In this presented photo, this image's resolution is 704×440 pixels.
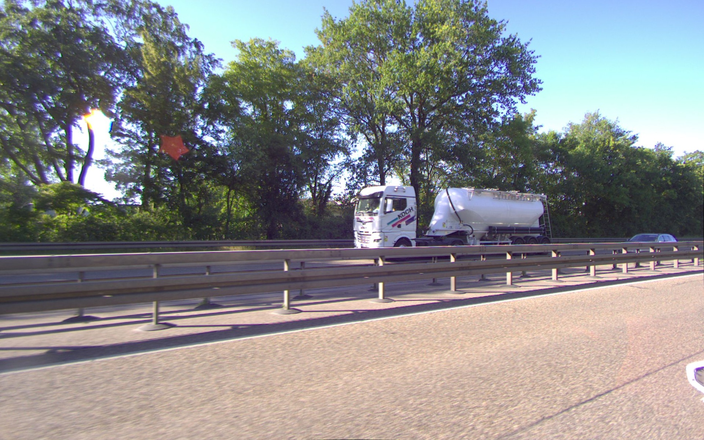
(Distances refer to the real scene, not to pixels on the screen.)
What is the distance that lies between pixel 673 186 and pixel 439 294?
5998 centimetres

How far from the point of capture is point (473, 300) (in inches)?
273

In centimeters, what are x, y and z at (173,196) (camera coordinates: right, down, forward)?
(-1033, -145, 2059)

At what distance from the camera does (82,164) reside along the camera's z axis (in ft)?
79.5

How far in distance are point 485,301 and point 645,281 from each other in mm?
5897

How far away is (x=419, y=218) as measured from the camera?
17.9m

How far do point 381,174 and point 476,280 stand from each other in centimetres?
2254

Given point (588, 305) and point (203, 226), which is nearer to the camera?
point (588, 305)

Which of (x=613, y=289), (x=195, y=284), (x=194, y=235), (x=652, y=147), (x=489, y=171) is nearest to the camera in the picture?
(x=195, y=284)

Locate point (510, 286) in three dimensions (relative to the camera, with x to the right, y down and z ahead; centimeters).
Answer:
(371, 147, 859)

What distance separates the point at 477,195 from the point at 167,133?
1798cm

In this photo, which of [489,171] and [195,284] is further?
[489,171]

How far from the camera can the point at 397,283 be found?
1015cm

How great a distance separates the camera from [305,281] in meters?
6.11

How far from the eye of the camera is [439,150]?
2554cm

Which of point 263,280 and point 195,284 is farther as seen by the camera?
point 263,280

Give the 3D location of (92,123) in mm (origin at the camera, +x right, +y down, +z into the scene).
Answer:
(-16182, -5850, 22260)

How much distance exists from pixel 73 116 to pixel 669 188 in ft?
209

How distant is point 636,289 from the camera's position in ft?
27.4

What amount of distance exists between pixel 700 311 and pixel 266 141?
2055 cm

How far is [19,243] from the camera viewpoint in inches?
580

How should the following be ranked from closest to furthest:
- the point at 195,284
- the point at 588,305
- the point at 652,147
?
the point at 195,284 → the point at 588,305 → the point at 652,147

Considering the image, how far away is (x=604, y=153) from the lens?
144ft
